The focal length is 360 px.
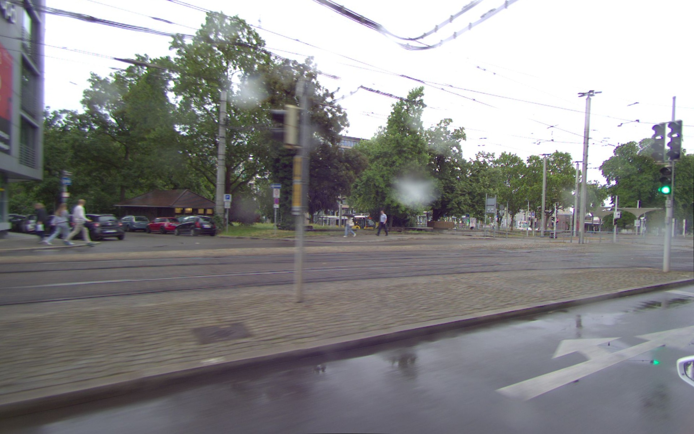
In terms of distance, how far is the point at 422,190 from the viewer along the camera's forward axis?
36.0 m

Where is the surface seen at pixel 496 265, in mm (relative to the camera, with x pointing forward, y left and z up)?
(10065, -4162, -1251)

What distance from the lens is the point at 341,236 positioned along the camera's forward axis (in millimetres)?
23393

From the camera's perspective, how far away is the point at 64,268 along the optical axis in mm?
7323

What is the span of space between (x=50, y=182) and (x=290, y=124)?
60090 millimetres

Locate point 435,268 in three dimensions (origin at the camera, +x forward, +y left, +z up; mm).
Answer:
(9285, -2234, -1219)

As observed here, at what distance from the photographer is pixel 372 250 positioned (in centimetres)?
1408

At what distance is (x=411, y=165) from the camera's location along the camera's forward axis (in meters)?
32.1

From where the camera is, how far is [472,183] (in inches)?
1755

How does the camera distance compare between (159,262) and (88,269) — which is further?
(159,262)

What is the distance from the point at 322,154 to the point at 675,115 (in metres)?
23.0

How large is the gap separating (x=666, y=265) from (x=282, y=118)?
12.8 m

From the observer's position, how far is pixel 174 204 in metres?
35.2

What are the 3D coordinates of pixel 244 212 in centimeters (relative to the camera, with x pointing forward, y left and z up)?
(5399, 1603, 110)

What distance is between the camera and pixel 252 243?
44.8ft

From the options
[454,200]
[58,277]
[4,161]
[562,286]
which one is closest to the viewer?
[58,277]

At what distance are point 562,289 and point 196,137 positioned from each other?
103 feet

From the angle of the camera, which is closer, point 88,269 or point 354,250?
point 88,269

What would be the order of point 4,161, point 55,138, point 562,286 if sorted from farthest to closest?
1. point 55,138
2. point 4,161
3. point 562,286

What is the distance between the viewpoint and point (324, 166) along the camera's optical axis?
93.9 feet

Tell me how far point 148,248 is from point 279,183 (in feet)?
43.7

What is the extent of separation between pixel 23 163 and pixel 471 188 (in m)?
41.3

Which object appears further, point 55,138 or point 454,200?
point 55,138
